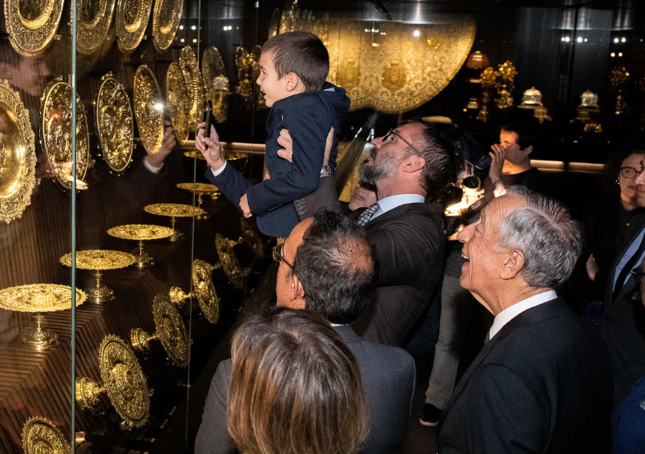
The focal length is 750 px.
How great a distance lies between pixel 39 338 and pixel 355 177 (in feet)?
20.0

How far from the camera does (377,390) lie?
6.05 ft

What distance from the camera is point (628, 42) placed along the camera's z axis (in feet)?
31.7

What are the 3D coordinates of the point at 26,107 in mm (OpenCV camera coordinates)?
(-825, -332, 2035)

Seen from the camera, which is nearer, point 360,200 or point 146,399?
point 146,399

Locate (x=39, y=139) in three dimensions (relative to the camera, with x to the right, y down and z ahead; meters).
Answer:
(-0.80, -0.25, 2.07)

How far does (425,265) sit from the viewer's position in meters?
2.80

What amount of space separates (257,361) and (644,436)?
148cm

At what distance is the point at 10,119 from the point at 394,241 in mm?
1351

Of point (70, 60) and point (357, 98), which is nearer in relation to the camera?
point (70, 60)

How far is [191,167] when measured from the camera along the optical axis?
3493mm

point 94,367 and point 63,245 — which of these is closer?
point 63,245

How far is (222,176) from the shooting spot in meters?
3.22

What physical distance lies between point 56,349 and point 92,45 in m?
1.06

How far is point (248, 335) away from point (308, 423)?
0.19 metres

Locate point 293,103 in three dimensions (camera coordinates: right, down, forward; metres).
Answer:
(-0.11, -0.48, 2.91)

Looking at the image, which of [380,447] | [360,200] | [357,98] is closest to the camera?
[380,447]

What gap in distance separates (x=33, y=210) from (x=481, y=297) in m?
1.26

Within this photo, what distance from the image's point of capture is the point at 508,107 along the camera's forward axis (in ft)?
32.9

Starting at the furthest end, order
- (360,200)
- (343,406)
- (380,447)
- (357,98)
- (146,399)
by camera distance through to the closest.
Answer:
(357,98), (360,200), (146,399), (380,447), (343,406)

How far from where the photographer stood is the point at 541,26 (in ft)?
32.6

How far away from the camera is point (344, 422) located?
3.93 feet

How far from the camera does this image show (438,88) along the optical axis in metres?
9.99
